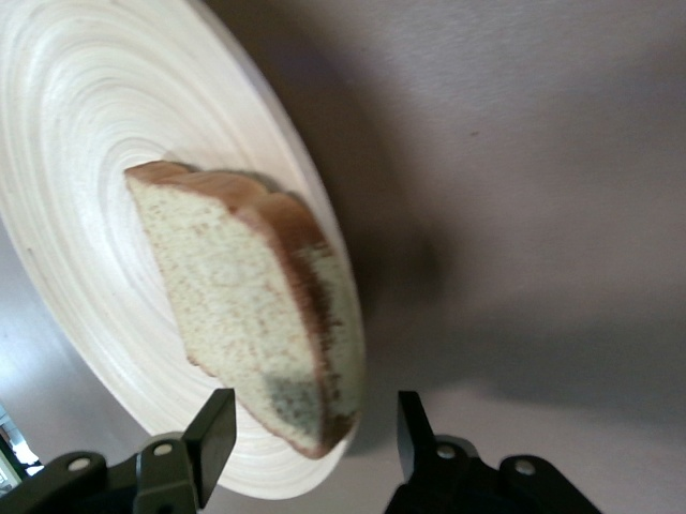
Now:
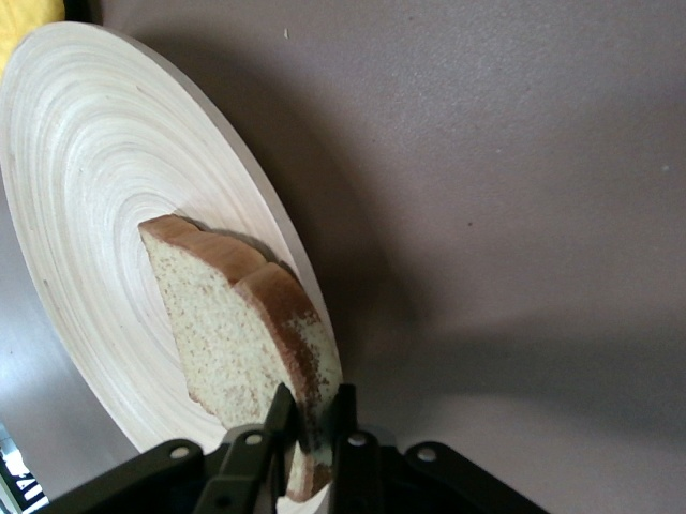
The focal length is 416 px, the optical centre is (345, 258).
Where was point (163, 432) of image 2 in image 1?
[164, 402]
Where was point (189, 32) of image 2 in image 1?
out of view
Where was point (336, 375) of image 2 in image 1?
[351, 318]
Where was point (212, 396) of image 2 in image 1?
[212, 356]
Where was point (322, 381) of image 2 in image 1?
[335, 322]
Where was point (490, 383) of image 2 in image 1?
[521, 325]
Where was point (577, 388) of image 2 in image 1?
[622, 321]
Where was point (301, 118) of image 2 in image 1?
[303, 35]
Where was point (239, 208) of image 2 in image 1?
[236, 139]
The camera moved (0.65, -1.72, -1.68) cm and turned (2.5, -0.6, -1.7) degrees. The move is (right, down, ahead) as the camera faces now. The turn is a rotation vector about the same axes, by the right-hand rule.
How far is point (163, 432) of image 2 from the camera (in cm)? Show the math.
Match in image 1: (164, 402)
Lens distortion: small
Corrected for the turn = (164, 402) rotated by (-2.5, 0.6, 1.7) degrees = (162, 416)
Shift in y = 416 − 432 = -16 px
Pixels from centre = 416 − 258 = 158 px
Depth = (focal length × move down − pixels from centre × move ahead) ÷ shift = (416 × (-1.72) − 158 × (-1.68)) ÷ (-16) = (-715.52 − (-265.44)) ÷ (-16) = -450.08 ÷ (-16) = 28.1 cm
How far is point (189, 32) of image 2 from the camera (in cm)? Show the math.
Match in image 1: out of view, so can't triangulate
Estimated depth ≈ 19.1 cm
